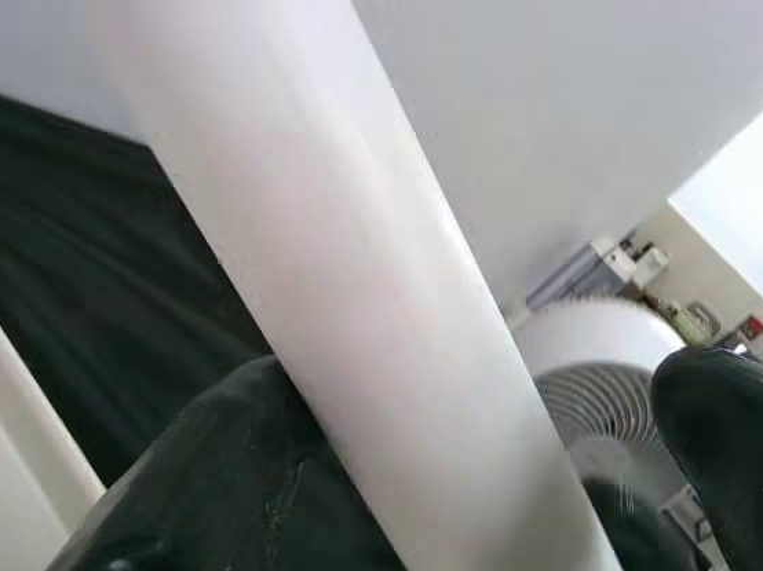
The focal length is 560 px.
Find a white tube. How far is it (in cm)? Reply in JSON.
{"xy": [270, 116], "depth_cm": 6.7}
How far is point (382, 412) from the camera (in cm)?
7.6
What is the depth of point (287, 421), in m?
0.075
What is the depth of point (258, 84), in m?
0.066
